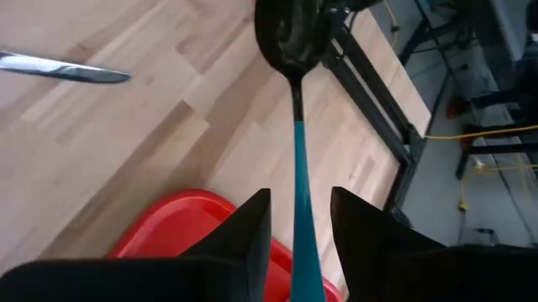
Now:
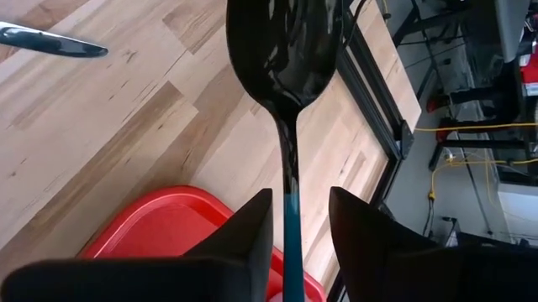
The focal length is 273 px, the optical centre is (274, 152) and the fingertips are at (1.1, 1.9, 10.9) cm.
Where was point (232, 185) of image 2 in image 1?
[243, 189]
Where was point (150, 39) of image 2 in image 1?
[164, 64]
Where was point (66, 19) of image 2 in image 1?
[98, 54]
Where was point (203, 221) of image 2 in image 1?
[214, 223]
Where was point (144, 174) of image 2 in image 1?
[163, 181]
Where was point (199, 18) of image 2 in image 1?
[207, 43]
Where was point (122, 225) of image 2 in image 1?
[143, 226]
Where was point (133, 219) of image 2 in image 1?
[153, 221]
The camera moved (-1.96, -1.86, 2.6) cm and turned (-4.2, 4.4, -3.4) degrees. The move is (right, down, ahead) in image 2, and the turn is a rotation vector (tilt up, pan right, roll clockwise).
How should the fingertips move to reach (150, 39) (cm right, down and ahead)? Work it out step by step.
In image 1: (164, 64)
Lens distortion: small
Without the rotation = (164, 64) rotated by (4.2, -4.4, 3.4) degrees = (142, 30)
Disparity in y = 30 − 39 = -9 px, too small to triangulate
Estimated depth ≈ 25.9 cm
Right of the camera ≈ -11.9 cm
Down from the camera ≈ -10.9 cm
Offset = (right, down, depth) − fingertips = (-11.9, -10.9, 25.9) − (1.1, 1.9, 10.9) = (-13.0, -12.8, 15.0) cm
Would the fingertips close on that exact spot? no
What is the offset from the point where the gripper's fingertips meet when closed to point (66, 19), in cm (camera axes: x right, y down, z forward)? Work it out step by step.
In image 1: (98, 54)
Lens distortion: small
Without the rotation = (98, 54) rotated by (4.2, -4.4, 3.4) degrees = (68, 13)
Disparity in y = 13 − 19 = -6 px, too small to triangulate
Estimated depth ≈ 21.8 cm
Right of the camera ≈ -16.8 cm
Down from the camera ≈ -10.8 cm
Offset = (right, down, depth) − fingertips = (-16.8, -10.8, 21.8) − (1.1, 1.9, 10.9) = (-17.9, -12.7, 10.9) cm
Would the fingertips close on that exact spot? no
